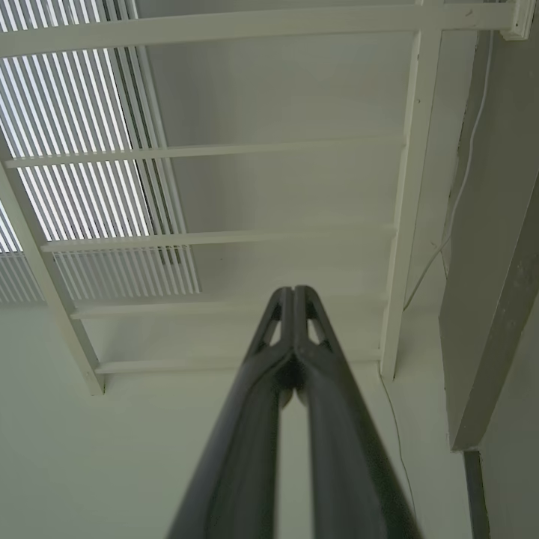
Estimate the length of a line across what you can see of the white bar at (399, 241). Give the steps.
True size ≈ 79.5 cm
Endpoints: (382, 374), (428, 31)
Size in pixels = √((428 - 382)² + (374 - 31)²) = 346 px
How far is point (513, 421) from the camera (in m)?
0.813
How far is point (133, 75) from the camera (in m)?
0.745
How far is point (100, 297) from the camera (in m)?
1.081
